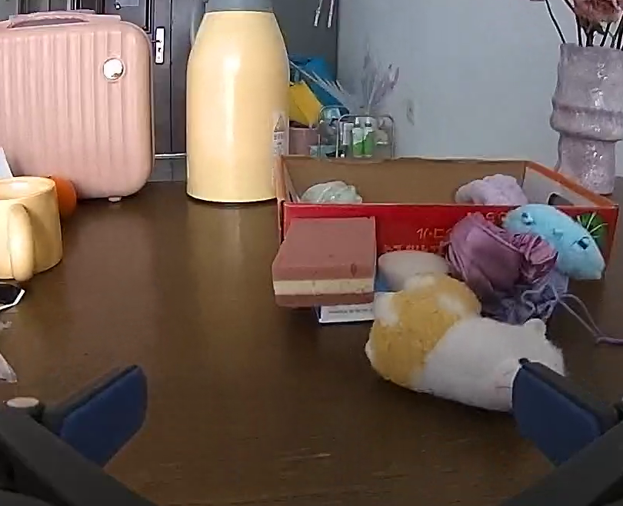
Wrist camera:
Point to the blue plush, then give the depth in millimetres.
(559, 235), 414mm
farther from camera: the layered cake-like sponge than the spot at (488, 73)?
No.
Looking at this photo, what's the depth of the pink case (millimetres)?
The distance between the camera and the pink case comes out to 655mm.
